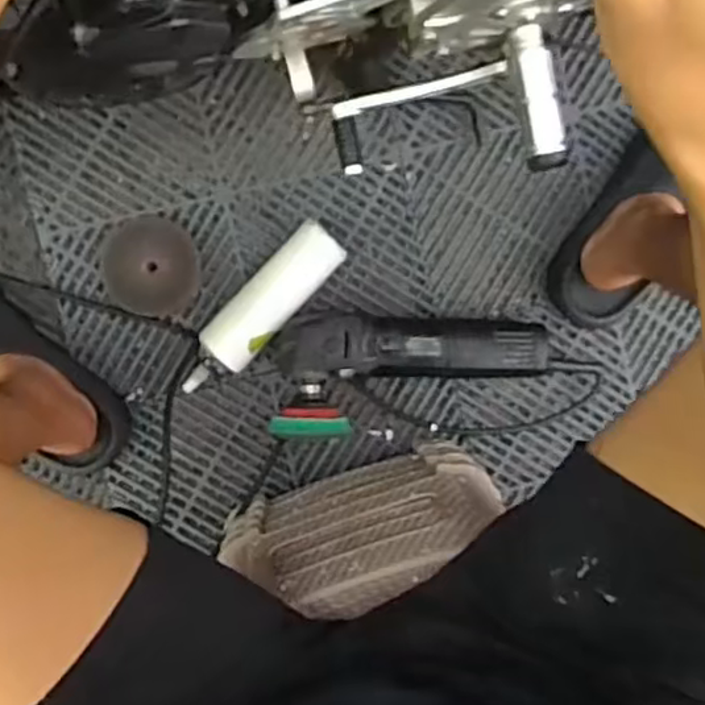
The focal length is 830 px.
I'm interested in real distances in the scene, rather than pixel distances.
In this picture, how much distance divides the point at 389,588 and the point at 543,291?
0.438 metres

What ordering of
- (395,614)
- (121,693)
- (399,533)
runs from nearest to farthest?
1. (121,693)
2. (395,614)
3. (399,533)

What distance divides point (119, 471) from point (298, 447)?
0.638 ft

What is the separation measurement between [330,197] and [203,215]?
13.7 centimetres

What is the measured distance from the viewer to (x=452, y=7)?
1.628 ft

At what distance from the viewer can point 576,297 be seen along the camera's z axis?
0.882 metres

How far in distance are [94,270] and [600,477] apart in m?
0.595

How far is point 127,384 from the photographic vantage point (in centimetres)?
90.5

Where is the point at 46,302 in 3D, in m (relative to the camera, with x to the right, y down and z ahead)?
(-0.325, -0.054, 0.890)

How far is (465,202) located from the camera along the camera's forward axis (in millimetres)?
903

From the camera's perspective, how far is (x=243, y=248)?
2.930 ft

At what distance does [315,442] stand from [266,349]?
4.58 inches

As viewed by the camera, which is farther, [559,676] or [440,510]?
[440,510]

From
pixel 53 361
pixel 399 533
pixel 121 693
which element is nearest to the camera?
pixel 121 693

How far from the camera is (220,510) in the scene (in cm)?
92.4

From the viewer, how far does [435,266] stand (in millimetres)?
912

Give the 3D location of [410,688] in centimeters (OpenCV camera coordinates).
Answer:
(3.1, 17.7, 44.1)

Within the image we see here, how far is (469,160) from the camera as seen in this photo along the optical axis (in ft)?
2.929

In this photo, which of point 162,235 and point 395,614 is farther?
point 162,235

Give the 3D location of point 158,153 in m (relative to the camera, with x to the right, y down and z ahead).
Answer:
(-0.207, -0.213, 0.884)

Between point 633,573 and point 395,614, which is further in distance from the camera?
point 395,614

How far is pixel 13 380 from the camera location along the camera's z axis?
78.1 centimetres

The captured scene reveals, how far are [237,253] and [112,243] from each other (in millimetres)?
129
